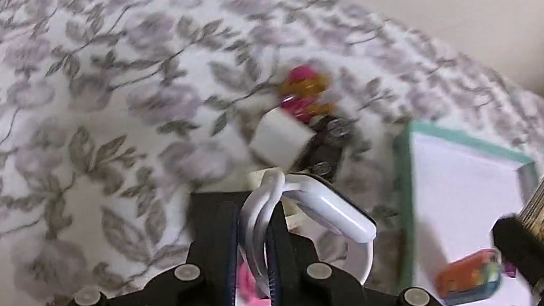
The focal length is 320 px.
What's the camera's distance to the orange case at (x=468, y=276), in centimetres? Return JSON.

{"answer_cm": 19.9}

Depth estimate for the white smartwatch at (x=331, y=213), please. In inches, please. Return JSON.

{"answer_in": 4.5}

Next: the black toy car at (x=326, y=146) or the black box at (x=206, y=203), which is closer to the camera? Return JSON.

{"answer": "black box"}

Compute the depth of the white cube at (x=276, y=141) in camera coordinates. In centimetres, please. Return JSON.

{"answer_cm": 27.0}

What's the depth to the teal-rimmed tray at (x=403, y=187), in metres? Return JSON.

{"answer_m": 0.279}

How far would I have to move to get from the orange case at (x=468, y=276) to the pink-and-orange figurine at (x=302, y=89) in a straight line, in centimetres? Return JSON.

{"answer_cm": 23.5}

